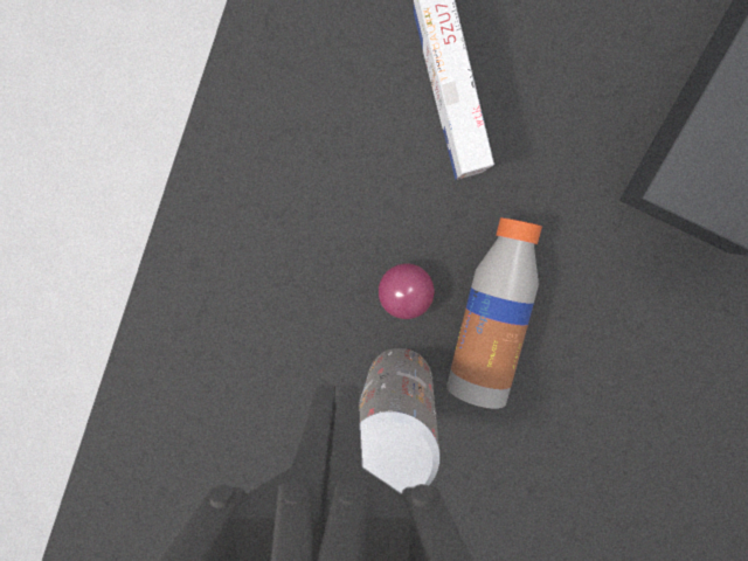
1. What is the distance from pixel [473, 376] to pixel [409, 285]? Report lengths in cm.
8.2 centimetres
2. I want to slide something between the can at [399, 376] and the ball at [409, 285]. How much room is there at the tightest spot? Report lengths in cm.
2.9 centimetres
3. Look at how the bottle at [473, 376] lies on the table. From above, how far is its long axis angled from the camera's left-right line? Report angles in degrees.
78 degrees
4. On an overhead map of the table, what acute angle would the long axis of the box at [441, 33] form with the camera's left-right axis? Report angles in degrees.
75 degrees
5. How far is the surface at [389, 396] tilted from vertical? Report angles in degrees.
0 degrees
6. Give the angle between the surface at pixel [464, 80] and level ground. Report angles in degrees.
0 degrees
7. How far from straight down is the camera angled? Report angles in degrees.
9 degrees
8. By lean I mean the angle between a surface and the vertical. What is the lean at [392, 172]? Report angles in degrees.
90 degrees
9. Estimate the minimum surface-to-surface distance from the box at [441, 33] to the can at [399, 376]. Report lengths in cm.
14.1 centimetres
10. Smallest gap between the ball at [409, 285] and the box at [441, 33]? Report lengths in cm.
7.2 centimetres
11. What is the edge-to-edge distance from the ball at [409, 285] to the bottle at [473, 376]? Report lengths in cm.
2.6 centimetres
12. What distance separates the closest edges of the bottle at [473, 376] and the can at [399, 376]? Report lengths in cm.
1.1 centimetres
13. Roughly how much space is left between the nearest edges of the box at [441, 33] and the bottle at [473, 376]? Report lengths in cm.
3.7 centimetres
